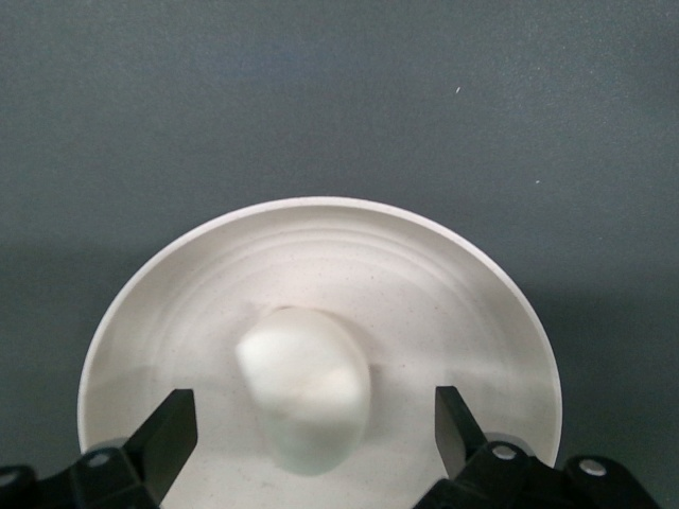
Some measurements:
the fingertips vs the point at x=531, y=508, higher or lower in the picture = higher
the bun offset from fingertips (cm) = left: 0.5, up: 0.4 and forward: 1.9
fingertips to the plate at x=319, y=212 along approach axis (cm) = 0.6
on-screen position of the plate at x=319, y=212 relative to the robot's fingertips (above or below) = above
